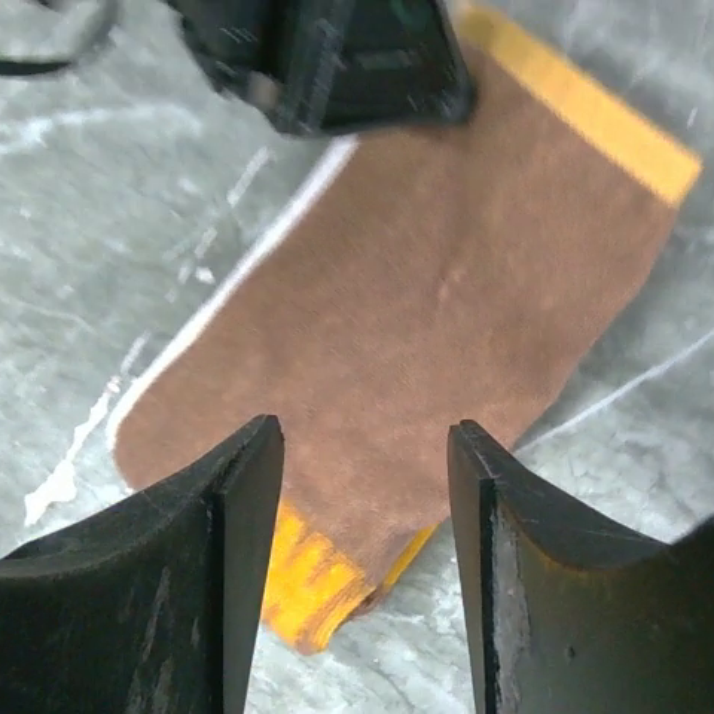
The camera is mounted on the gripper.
- What forward advance puts the fingertips level with the brown cloth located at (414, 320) in inches? Roughly is fine.
= 4
- Camera view: the brown cloth left or right of the gripper?
= right
